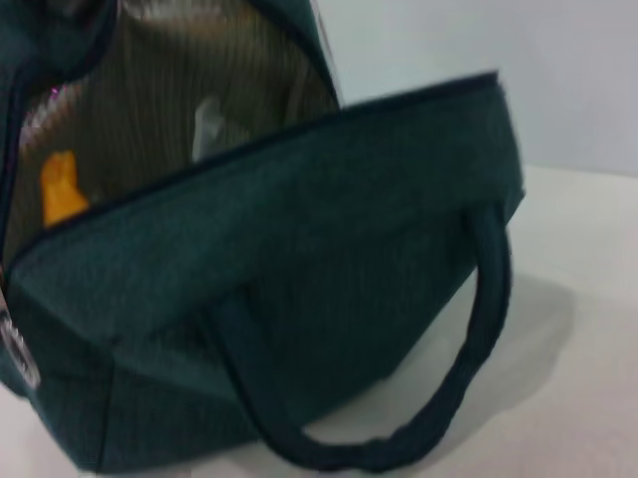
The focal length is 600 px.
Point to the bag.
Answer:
(300, 250)

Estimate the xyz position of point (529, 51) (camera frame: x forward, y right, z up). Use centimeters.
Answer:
(46.6, 15.6, 14.5)

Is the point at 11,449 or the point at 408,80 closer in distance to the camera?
the point at 11,449

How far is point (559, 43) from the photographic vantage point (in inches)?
17.55

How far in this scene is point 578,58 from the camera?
442 mm

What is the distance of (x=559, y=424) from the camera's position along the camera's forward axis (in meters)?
0.267

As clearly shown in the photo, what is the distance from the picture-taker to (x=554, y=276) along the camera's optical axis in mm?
366

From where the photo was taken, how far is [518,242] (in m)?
0.409

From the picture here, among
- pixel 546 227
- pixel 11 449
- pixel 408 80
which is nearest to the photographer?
pixel 11 449

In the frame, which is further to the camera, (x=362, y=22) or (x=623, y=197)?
(x=362, y=22)

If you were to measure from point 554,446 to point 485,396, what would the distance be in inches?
1.59

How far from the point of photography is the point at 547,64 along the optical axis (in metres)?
0.461

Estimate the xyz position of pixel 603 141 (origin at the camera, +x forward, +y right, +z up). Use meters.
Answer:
(0.466, 0.213, 0.076)

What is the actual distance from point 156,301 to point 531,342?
208 millimetres

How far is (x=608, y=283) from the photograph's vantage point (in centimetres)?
34.8

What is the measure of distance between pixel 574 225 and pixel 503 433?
7.73 inches

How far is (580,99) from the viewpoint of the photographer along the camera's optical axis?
0.458 metres

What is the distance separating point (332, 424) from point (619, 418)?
12.9 cm
